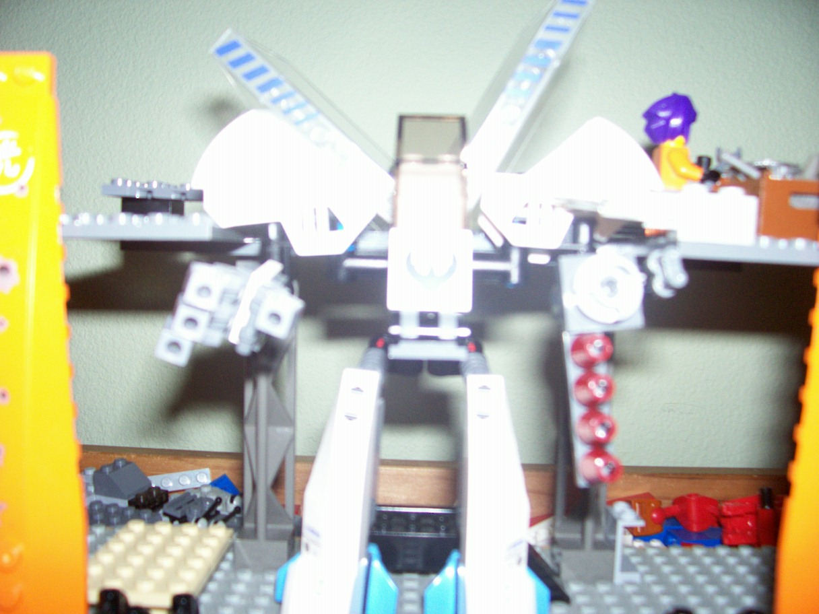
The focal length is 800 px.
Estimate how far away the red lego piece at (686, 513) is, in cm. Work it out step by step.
Endpoints: (653, 509), (718, 525)
Real size ≈ 2.4 cm
Size in pixels = √((718 - 653)² + (525 - 509)²) = 67 px
Depth = focal length × real size / size in pixels = 800 × 2.4 / 67 = 28.7 cm
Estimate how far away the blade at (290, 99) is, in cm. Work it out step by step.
Endpoints: (211, 47), (391, 158)
Real size ≈ 5.2 cm
Size in pixels = √((391 - 211)² + (158 - 47)²) = 211 px
Depth = focal length × real size / size in pixels = 800 × 5.2 / 211 = 19.7 cm
